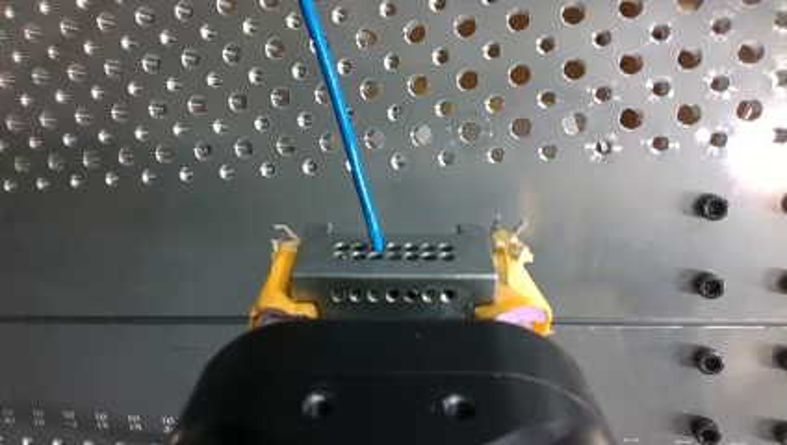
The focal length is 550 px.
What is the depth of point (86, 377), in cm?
29.0
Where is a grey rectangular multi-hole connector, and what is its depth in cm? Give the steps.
Position in the image: (422, 280)
Opposite edges: (294, 271), (494, 271)
Apparent size = 494 - 294 = 200 px
Physical size: about 4.3 cm
Depth = focal length * physical size / apparent size = 550 * 4.3 / 200 = 11.8 cm
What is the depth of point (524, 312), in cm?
11.8
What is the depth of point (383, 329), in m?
0.09
